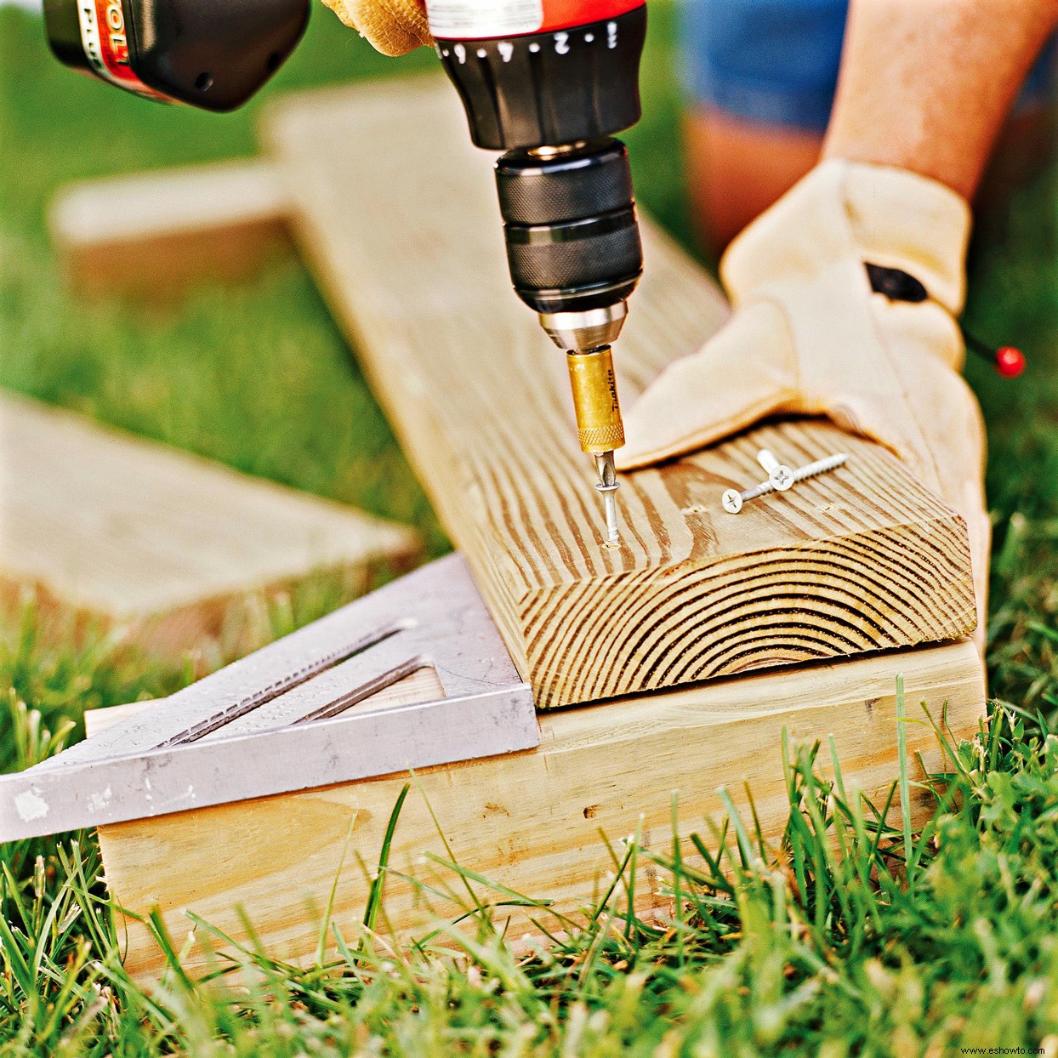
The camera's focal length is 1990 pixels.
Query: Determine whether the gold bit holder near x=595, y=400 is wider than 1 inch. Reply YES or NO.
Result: NO.
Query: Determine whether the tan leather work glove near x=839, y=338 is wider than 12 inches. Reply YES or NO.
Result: NO.
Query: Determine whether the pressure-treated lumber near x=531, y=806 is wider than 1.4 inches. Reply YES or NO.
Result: YES.
